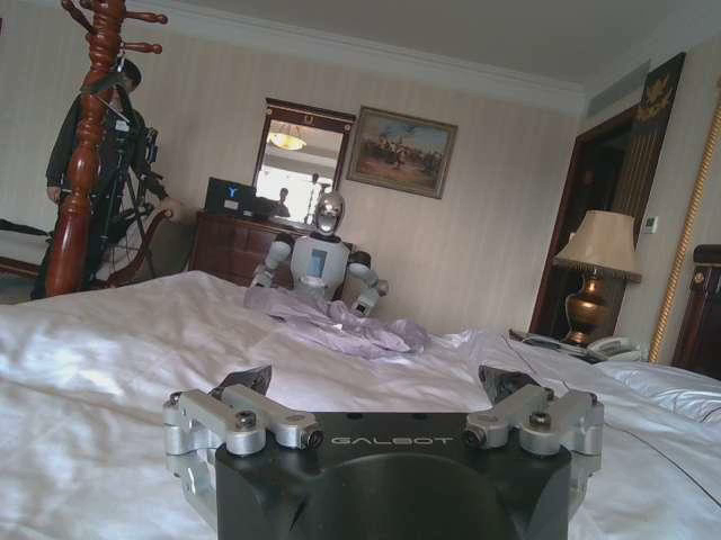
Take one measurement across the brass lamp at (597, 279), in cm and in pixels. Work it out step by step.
True size: about 58.4 cm
Edge pixels: (589, 210), (603, 320)
Size in pixels = sqrt((603 - 589)^2 + (320 - 210)^2) = 111 px
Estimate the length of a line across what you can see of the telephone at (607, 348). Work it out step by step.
True size: about 24.0 cm
Edge pixels: (588, 348), (643, 348)
Size in pixels = 643 - 588 = 55 px
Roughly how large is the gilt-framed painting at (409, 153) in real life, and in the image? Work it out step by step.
True size: about 79.4 cm
Edge pixels: (354, 142), (448, 162)
Size in pixels = sqrt((448 - 354)^2 + (162 - 142)^2) = 96 px
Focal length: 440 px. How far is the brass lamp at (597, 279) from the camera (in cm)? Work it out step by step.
Depth = focal length * true size / size in pixels = 440 * 58.4 / 111 = 231.5 cm
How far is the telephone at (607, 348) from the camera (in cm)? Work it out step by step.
Depth = focal length * true size / size in pixels = 440 * 24.0 / 55 = 192.0 cm
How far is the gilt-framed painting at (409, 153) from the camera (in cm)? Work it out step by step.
Depth = focal length * true size / size in pixels = 440 * 79.4 / 96 = 363.9 cm
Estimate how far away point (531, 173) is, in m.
3.588
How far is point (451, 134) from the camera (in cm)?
359.2
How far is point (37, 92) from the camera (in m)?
3.673
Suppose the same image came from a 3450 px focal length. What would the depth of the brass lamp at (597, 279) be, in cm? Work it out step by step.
Depth = focal length * true size / size in pixels = 3450 * 58.4 / 111 = 1815.1 cm
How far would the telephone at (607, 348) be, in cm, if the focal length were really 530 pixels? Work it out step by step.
Depth = focal length * true size / size in pixels = 530 * 24.0 / 55 = 231.3 cm
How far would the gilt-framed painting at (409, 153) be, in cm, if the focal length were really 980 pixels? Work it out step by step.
Depth = focal length * true size / size in pixels = 980 * 79.4 / 96 = 810.5 cm
